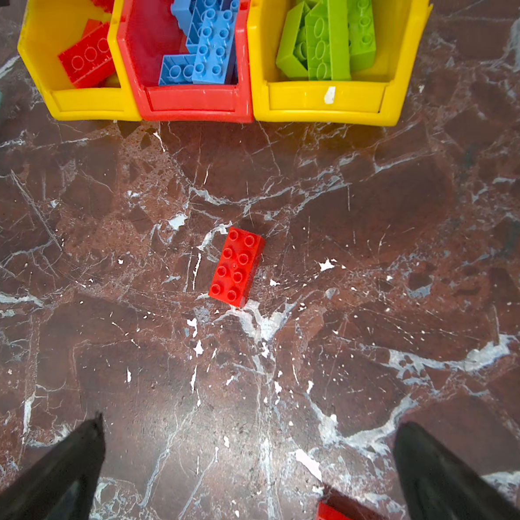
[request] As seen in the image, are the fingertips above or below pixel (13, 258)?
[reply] In the image, the fingertips are below pixel (13, 258).
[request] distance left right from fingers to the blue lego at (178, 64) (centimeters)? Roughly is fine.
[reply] Best guess: 7 cm left.
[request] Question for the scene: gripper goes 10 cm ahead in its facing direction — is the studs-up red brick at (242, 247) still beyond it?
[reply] Yes.
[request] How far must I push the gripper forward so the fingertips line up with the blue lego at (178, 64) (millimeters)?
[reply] Something like 298 mm.
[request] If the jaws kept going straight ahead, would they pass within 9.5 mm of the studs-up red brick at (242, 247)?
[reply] No.
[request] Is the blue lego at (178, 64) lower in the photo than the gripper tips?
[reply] No.
